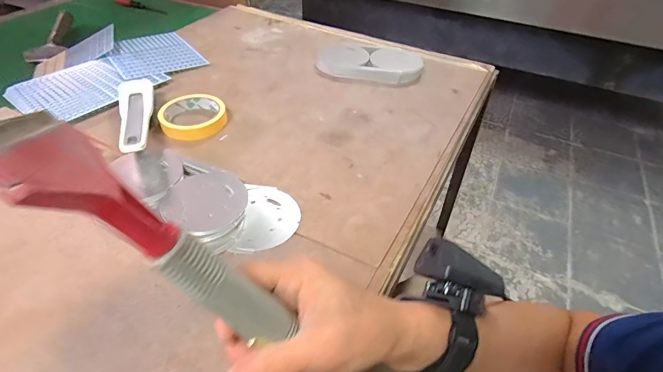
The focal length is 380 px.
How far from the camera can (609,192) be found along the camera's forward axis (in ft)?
4.985

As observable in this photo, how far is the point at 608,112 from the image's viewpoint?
187.5 cm

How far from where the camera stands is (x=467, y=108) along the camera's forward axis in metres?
0.646

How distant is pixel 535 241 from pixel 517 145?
574mm

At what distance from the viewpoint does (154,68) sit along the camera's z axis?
694 millimetres

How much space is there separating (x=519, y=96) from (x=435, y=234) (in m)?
1.271

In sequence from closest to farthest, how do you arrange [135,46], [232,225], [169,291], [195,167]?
[169,291]
[232,225]
[195,167]
[135,46]

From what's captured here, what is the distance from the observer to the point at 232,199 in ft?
1.478

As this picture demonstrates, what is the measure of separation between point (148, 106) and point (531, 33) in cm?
148.2

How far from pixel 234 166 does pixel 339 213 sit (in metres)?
0.165

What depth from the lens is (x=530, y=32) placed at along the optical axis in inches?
58.95

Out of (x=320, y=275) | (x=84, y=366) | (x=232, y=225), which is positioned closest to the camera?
(x=320, y=275)

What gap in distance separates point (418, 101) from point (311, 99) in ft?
0.588

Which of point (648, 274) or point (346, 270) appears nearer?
point (346, 270)

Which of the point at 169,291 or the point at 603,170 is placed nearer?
the point at 169,291

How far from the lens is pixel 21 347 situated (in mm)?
327

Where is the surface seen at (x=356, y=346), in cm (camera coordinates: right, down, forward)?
(1.4, 9.1, 21.5)

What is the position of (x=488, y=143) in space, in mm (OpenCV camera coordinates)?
(730, -199, 1794)

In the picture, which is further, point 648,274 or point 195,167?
point 648,274

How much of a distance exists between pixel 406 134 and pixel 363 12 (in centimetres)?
150.1

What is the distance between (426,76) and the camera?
710 millimetres

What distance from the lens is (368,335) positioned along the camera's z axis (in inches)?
8.66

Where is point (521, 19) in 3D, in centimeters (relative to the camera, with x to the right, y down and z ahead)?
(71.9, -62.9, 147.0)
